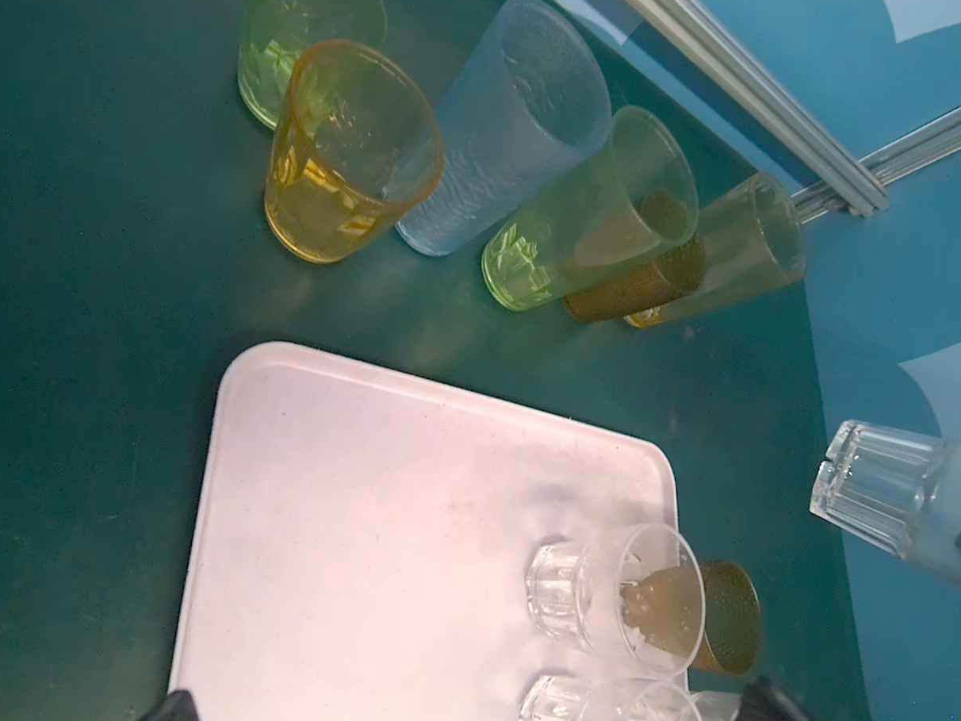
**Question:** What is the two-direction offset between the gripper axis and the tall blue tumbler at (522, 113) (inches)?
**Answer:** Right by 1.2 inches, up by 3.5 inches.

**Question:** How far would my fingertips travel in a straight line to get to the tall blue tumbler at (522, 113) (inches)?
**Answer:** 9.9 inches.

